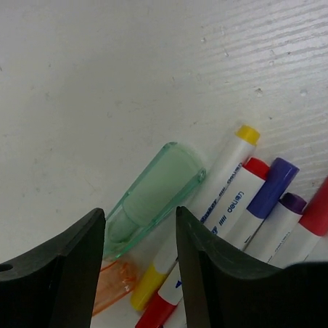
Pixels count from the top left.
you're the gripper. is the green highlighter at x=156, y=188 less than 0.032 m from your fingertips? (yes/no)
Yes
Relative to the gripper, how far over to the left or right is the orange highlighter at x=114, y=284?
17 mm to the left
